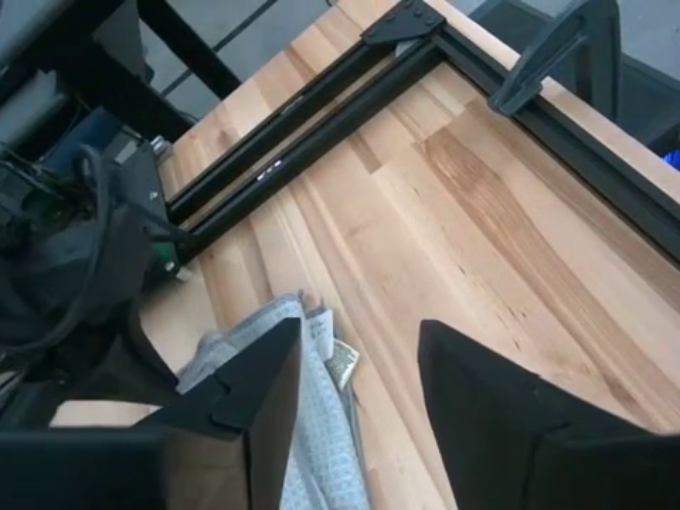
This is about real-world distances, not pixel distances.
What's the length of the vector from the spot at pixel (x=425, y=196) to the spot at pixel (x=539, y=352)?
~14.2 cm

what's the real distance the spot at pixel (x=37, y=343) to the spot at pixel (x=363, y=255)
~22.3 cm

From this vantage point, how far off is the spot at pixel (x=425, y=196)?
~35.9 cm

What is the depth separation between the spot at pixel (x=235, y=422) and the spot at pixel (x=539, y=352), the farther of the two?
~21.6 cm

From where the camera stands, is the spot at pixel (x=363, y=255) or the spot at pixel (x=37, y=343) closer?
the spot at pixel (x=37, y=343)

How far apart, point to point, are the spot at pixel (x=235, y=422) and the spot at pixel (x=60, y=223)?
~37.7 cm

